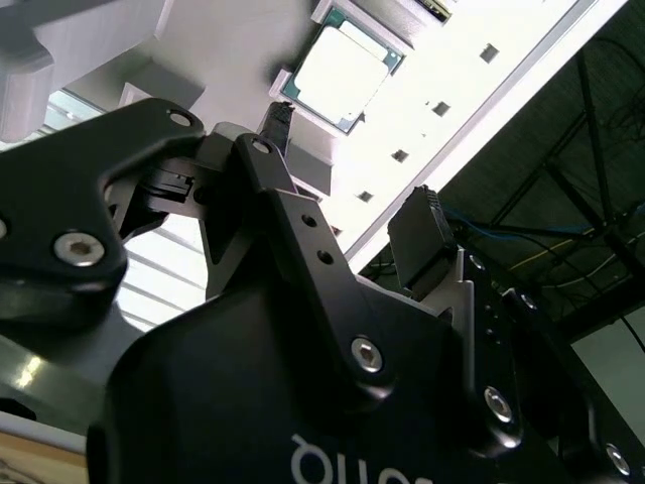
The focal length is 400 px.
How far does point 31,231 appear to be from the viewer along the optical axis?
6.0 centimetres

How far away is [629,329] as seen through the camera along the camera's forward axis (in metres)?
1.05

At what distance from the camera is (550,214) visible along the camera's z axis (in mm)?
1243

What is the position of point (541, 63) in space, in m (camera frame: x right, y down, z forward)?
(0.129, -0.104, 0.231)

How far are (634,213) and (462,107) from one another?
130.5cm

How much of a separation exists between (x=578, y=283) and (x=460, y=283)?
160.2 centimetres

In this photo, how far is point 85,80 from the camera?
24.3 centimetres

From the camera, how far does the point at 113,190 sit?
0.266 ft

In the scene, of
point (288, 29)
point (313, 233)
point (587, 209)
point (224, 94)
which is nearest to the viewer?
point (313, 233)

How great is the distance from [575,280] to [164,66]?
1.57m

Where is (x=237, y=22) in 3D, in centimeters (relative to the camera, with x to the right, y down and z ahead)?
(-4.6, -12.1, 21.9)

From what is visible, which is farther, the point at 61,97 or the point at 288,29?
the point at 61,97

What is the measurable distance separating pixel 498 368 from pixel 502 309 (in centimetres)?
2.6

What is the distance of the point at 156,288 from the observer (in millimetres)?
366

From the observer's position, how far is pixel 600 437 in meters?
0.09

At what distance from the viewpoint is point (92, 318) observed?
0.210ft

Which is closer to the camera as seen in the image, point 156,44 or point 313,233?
point 313,233

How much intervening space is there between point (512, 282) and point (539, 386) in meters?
1.45

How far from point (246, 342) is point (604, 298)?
1748 millimetres

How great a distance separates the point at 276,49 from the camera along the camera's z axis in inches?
8.96

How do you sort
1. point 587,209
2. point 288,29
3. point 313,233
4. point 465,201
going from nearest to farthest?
point 313,233 < point 288,29 < point 587,209 < point 465,201

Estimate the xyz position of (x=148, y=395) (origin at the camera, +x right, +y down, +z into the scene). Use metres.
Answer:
(-0.024, 0.022, 0.055)

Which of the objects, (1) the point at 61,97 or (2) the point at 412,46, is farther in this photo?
(1) the point at 61,97
